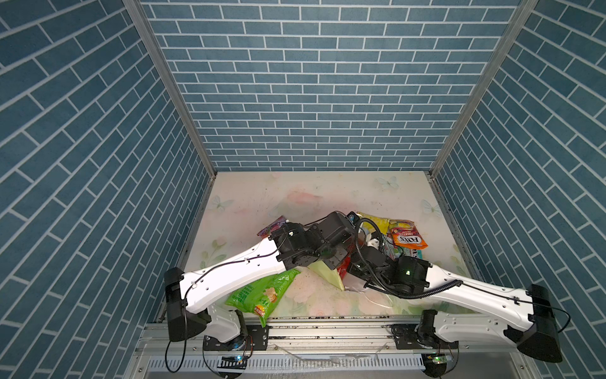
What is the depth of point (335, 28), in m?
0.765
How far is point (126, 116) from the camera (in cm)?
69.6
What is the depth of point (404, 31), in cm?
77.1
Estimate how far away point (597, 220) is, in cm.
54.7
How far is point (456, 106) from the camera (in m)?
0.982
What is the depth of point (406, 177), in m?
1.219
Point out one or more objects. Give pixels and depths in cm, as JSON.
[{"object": "aluminium mounting rail", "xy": [296, 350], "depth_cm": 73.4}]
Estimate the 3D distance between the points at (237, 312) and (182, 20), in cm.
93.0
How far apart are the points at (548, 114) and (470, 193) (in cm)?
40.5
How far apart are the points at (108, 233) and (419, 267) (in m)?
0.805
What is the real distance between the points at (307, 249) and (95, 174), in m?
0.589
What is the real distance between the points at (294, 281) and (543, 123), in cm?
93.1
